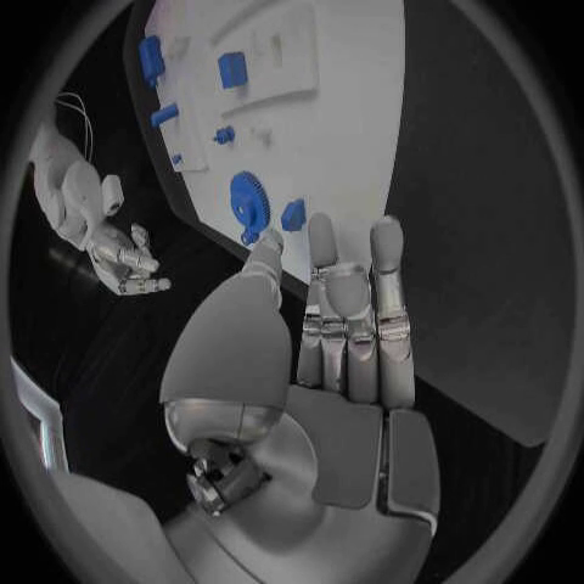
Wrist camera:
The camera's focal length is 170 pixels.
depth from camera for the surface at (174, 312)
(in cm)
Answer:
Somewhere near 77.3 cm.
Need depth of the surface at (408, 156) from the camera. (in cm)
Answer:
Maybe 7.5 cm.
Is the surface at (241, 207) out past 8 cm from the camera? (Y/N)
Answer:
Y
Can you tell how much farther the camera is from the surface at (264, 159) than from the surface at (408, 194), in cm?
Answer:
5.0 cm more distance.
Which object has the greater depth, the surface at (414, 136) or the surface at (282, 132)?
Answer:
My answer is the surface at (282, 132).
